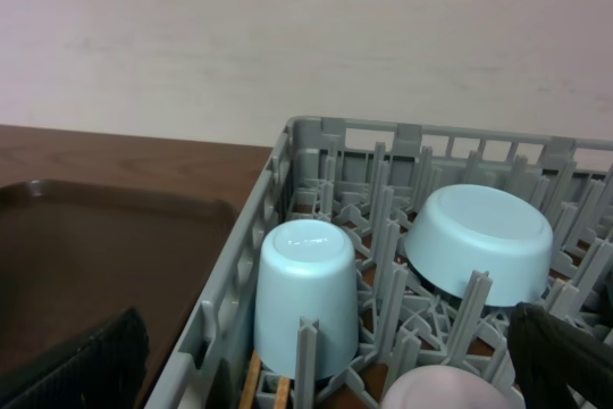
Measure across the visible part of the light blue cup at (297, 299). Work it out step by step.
True size: about 6.4 cm
Opposite edges: (255, 299), (357, 299)
Apparent size = 357 - 255 = 102 px
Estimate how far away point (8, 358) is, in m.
0.261
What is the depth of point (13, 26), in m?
0.570
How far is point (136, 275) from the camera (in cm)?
34.1
